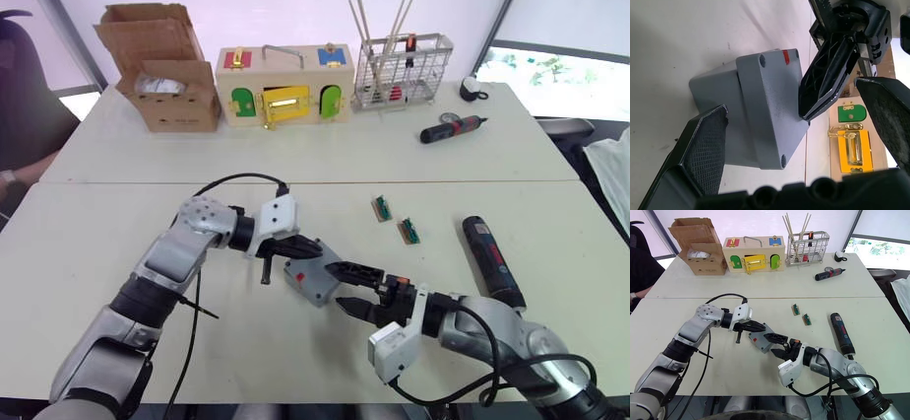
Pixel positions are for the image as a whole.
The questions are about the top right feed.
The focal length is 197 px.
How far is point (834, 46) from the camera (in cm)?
14.5
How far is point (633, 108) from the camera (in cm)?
9.0
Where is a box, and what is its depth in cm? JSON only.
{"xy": [717, 99], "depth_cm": 11.3}
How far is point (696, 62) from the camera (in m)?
0.129
